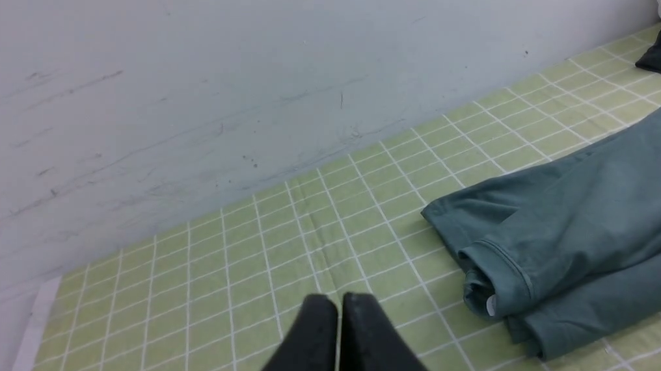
Point (437, 351) appears at a camera distance of 47.5 cm.
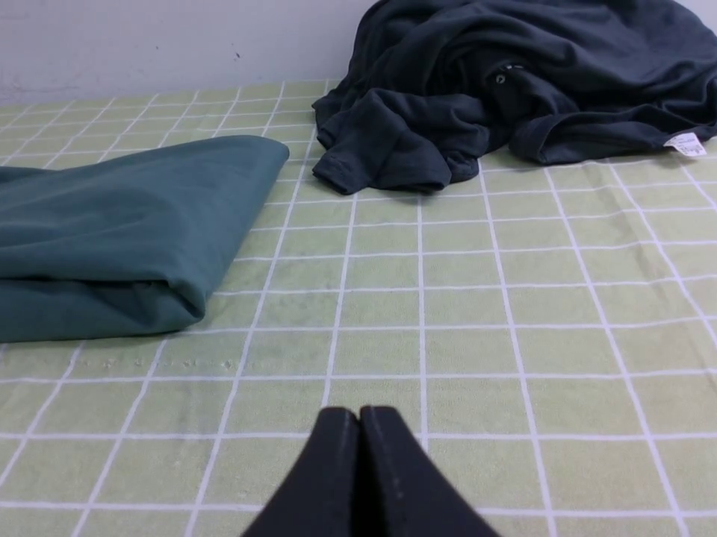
Point (182, 375) appears at a camera distance of 35.5 cm.
